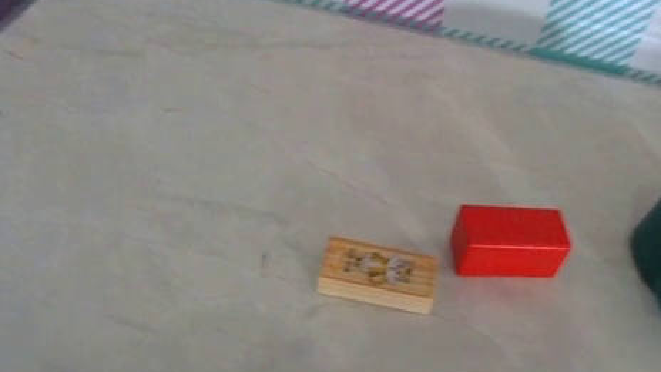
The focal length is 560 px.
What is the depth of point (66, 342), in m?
0.254
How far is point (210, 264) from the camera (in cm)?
29.3
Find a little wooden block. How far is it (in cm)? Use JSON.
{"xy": [378, 274], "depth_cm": 29.0}
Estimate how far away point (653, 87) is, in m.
0.474
